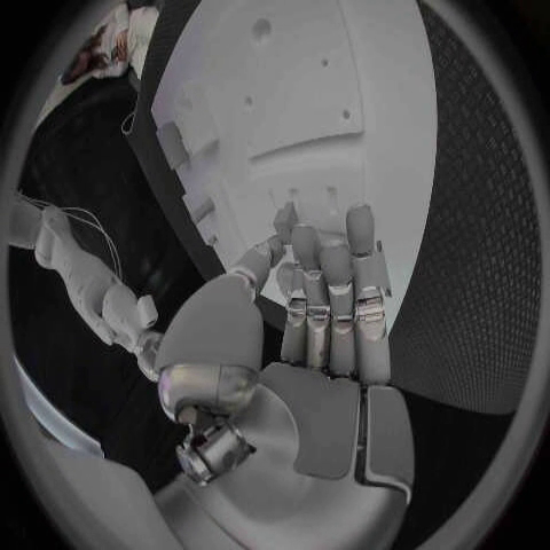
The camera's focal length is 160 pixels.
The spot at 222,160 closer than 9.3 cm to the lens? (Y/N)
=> N
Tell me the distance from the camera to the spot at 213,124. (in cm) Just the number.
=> 14.2
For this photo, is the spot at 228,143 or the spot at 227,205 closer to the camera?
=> spot at 228,143
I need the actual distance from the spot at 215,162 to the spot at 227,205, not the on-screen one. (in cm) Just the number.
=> 5.3
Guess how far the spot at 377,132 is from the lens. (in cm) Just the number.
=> 7.7
